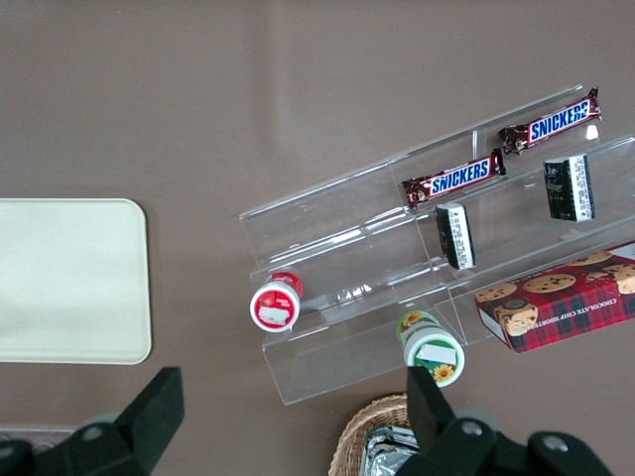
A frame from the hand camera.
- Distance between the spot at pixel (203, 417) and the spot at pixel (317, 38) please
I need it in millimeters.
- Roughly 597 millimeters.
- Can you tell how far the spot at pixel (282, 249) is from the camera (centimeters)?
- Roughly 58.5 centimeters.
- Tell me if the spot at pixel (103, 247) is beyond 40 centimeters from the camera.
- Yes.
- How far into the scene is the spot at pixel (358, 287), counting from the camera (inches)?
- Roughly 23.2 inches.
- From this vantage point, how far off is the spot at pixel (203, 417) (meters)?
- Roughly 0.627 meters.
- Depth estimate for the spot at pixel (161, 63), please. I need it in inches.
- Roughly 22.2 inches.
